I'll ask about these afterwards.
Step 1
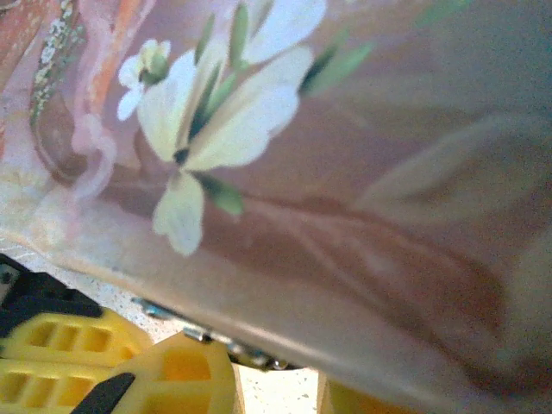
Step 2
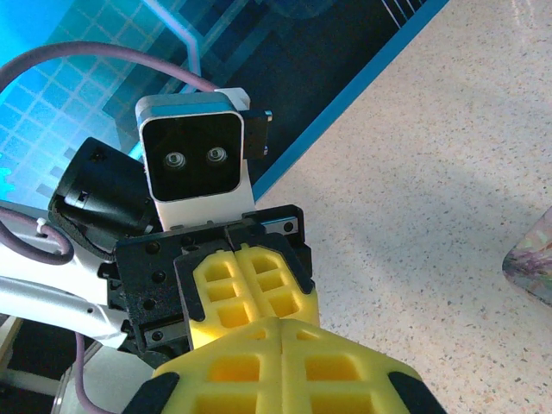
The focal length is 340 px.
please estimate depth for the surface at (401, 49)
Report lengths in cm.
59.0

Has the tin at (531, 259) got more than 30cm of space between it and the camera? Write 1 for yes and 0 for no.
0

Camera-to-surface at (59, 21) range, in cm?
48.8

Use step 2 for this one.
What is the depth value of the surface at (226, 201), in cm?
17.5

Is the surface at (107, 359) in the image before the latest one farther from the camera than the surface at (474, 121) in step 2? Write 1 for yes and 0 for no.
0

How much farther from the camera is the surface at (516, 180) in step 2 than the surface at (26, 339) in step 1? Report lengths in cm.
17.3

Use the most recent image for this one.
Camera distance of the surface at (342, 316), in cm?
36.6

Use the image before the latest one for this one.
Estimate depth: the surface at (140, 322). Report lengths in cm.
27.9

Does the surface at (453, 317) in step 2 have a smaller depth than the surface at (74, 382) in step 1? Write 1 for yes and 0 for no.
0

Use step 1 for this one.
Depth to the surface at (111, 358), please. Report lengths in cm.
13.9

